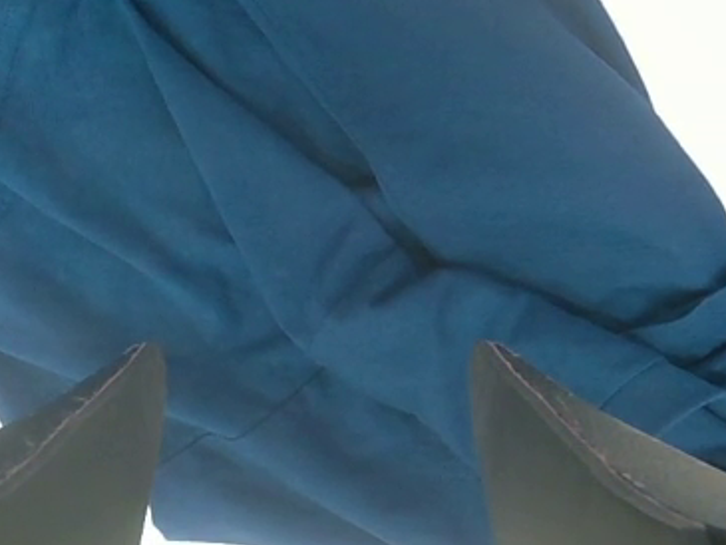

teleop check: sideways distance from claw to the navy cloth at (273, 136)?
left: 1.5 centimetres

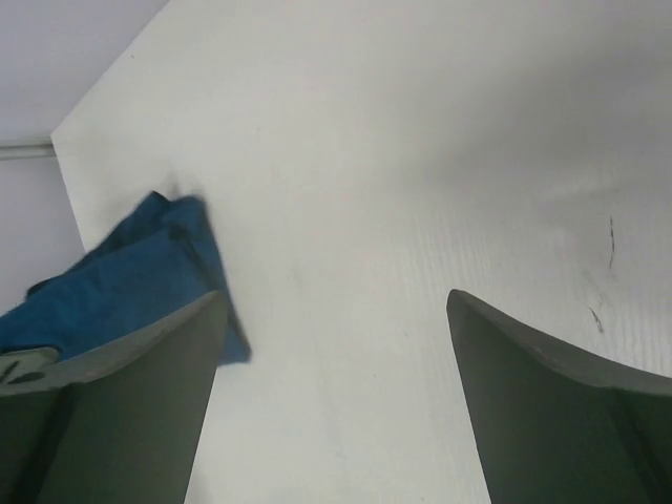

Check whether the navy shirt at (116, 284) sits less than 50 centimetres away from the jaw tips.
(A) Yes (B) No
A

